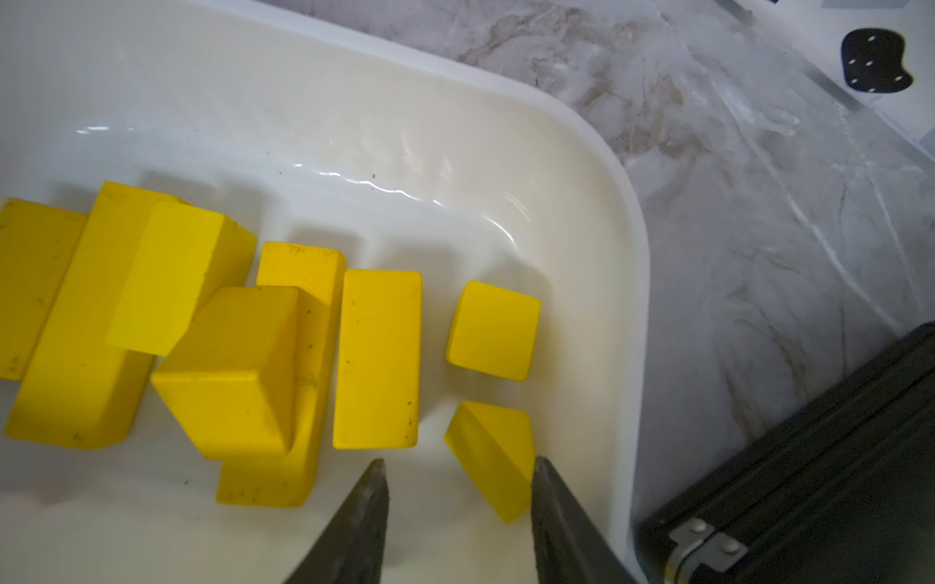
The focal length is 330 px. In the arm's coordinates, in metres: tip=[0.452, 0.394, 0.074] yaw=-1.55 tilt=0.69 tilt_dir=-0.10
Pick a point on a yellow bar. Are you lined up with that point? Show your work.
Yellow bar: at (274, 481)
Going straight down, the gripper lands at: (455, 455)
Error right in the image: about -0.063 m
Error up in the image: about -0.008 m
Image right, in the arm's axes = (cos(yaw), sin(yaw)) = (cos(-1.55), sin(-1.55)) = (0.021, -1.000)
Image up, in the arm's axes = (-sin(yaw), cos(yaw)) = (1.000, 0.021)
Move = error right * image right + error up * image up = -0.063 * (0.021, -1.000) + (-0.008) * (1.000, 0.021) = (-0.009, 0.063) m
Goal = tip + move = (0.452, 0.394) + (-0.009, 0.063) = (0.443, 0.457) m
Length of the move = sqrt((-0.009)^2 + 0.063^2) = 0.064 m
Lined up (within 0.02 m)? 0.064 >= 0.02, so no
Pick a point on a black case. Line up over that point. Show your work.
Black case: at (816, 507)
Going straight down, the gripper lands at: (455, 455)
Error right in the image: about 0.125 m
Error up in the image: about -0.014 m
Image right, in the arm's axes = (cos(yaw), sin(yaw)) = (cos(-1.55), sin(-1.55)) = (0.021, -1.000)
Image up, in the arm's axes = (-sin(yaw), cos(yaw)) = (1.000, 0.021)
Move = error right * image right + error up * image up = 0.125 * (0.021, -1.000) + (-0.014) * (1.000, 0.021) = (-0.011, -0.125) m
Goal = tip + move = (0.452, 0.394) + (-0.011, -0.125) = (0.441, 0.269) m
Length of the move = sqrt((-0.011)^2 + (-0.125)^2) = 0.125 m
Lined up before the move (within 0.02 m)? 0.125 >= 0.02, so no
